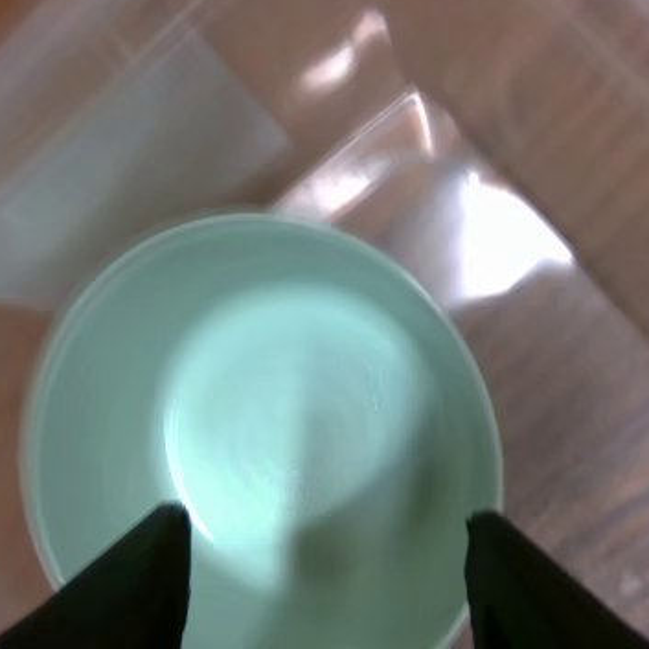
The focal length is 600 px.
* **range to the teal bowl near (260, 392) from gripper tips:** 8.8 cm
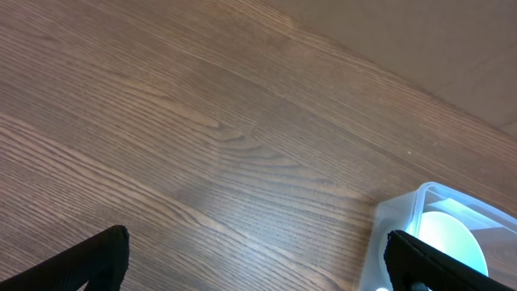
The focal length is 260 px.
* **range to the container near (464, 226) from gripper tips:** 36.1 cm
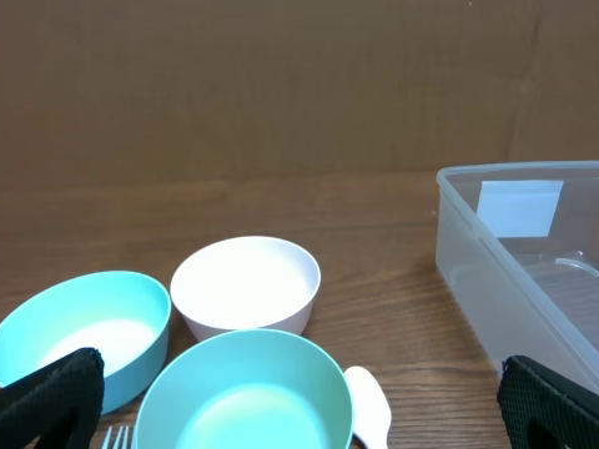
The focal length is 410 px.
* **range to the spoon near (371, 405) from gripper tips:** 20.2 cm
